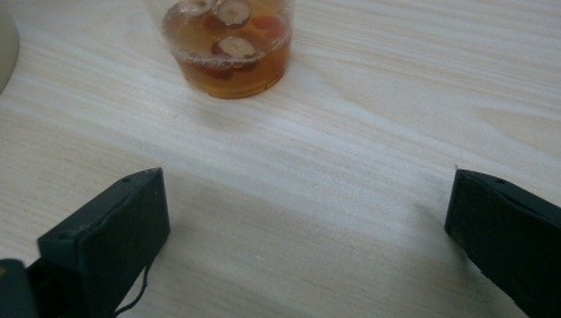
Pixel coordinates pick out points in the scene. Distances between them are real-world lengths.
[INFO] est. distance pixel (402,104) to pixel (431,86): 0.017m.
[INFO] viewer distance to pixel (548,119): 0.116m.
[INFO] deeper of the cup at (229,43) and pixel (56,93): Pixel (56,93).
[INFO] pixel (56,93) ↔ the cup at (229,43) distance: 0.083m.
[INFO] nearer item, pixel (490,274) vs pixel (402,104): Pixel (490,274).
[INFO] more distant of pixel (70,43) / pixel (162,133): Pixel (70,43).
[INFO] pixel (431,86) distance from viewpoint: 0.124m.
